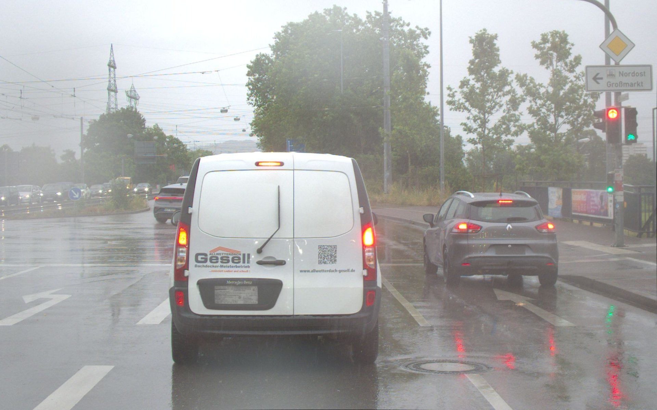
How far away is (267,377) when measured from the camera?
927cm

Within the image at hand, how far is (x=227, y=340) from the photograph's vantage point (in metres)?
9.33

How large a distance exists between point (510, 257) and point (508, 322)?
3.18ft

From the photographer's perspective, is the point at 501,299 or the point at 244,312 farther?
the point at 501,299

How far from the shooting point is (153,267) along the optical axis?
30.7 ft

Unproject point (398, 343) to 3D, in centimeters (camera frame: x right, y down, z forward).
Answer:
(57, 113, 936)

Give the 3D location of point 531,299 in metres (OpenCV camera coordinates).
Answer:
(3.03, 1.45, 17.34)

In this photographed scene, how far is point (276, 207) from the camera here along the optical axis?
9.37 m

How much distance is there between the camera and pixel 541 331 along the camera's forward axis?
1726cm

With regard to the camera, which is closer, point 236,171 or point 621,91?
point 236,171

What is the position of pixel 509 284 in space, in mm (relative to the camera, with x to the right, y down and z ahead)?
(2744, 1241, 17557)

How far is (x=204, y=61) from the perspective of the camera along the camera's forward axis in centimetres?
935

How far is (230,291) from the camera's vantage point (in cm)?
936

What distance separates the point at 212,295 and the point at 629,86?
1917 centimetres

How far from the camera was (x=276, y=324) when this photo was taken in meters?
9.32

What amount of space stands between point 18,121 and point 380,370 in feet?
146

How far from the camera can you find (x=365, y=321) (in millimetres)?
9423

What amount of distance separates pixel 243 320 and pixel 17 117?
44.0 metres

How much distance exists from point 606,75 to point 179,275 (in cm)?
1905

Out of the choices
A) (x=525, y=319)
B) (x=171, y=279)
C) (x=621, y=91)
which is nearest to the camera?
(x=171, y=279)

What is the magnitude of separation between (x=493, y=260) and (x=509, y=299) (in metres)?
0.64

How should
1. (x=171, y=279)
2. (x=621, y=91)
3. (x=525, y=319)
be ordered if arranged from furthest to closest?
(x=621, y=91) > (x=525, y=319) > (x=171, y=279)

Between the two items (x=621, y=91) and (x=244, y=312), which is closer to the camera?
(x=244, y=312)
